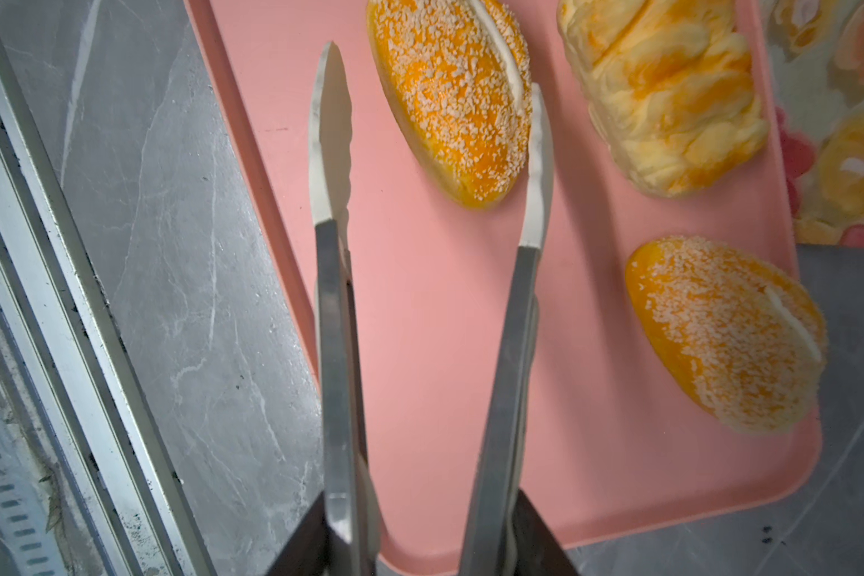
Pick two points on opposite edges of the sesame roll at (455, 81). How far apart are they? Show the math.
True size ≈ 6.2 cm
Edge pixels: (389, 102), (529, 60)
Size in the image = √((529 - 389)² + (102 - 60)²) = 146 px
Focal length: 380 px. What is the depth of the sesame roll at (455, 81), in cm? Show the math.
Depth = focal length × true size / size in the image = 380 × 6.2 / 146 = 16.1 cm
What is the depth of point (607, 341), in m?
0.221
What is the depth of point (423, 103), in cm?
16.4
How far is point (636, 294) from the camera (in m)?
0.197
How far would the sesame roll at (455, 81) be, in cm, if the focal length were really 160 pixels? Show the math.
Depth = focal length × true size / size in the image = 160 × 6.2 / 146 = 6.8 cm
